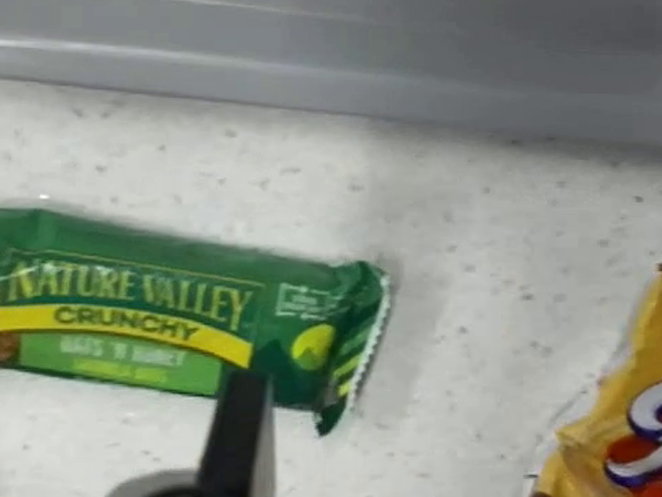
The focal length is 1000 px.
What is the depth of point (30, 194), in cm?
26.9
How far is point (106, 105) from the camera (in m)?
0.26
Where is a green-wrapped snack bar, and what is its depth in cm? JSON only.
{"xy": [37, 291], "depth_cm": 25.3}
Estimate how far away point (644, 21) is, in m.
0.25
